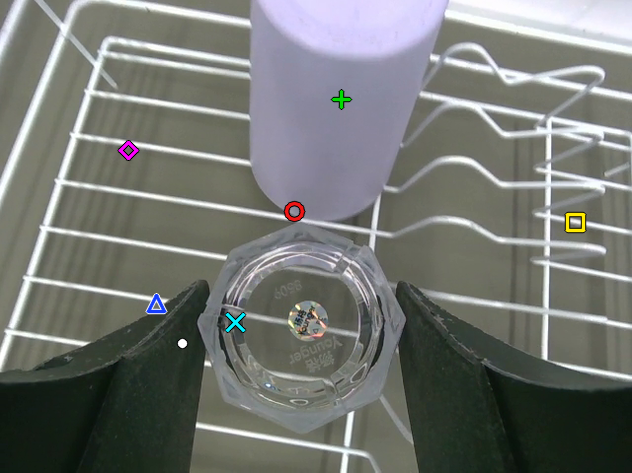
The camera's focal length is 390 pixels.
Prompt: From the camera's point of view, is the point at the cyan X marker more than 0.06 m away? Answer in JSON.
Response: {"answer": true}

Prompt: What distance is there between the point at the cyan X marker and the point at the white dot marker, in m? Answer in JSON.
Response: {"answer_m": 0.026}

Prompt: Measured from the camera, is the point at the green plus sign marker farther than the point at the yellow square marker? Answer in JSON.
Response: {"answer": false}

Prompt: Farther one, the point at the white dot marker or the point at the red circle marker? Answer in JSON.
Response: {"answer": "point at the red circle marker"}

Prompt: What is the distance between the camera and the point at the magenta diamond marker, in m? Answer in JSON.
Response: {"answer_m": 0.256}

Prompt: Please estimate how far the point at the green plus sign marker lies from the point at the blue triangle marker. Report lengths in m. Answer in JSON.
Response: {"answer_m": 0.169}

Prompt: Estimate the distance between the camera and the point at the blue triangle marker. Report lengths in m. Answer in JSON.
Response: {"answer_m": 0.230}

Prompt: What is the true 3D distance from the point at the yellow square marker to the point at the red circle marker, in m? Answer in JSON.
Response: {"answer_m": 0.197}

